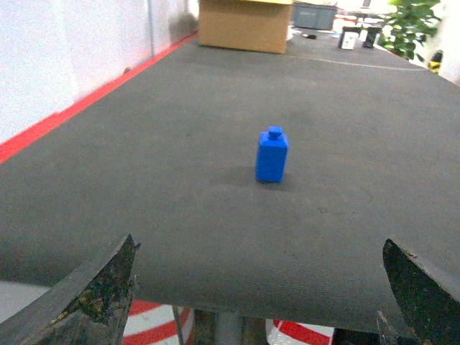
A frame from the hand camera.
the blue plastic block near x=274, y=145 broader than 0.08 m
no
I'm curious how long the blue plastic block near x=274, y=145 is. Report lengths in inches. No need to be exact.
My estimate is 4 in.
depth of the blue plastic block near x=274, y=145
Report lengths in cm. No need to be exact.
Its depth is about 46 cm.
